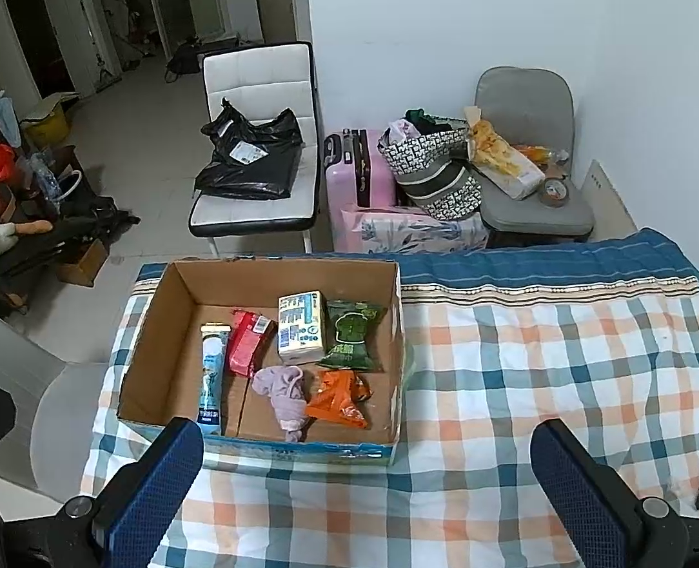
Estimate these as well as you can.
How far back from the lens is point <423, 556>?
Depth: 37.5 centimeters.
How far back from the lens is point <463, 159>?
Depth: 126.5 centimeters.
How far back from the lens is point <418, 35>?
Depth: 111.4 centimeters.
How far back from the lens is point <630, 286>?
Depth: 57.3 centimeters.
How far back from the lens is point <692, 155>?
Depth: 63.8 centimeters.
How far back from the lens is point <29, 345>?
Depth: 80.6 centimeters.
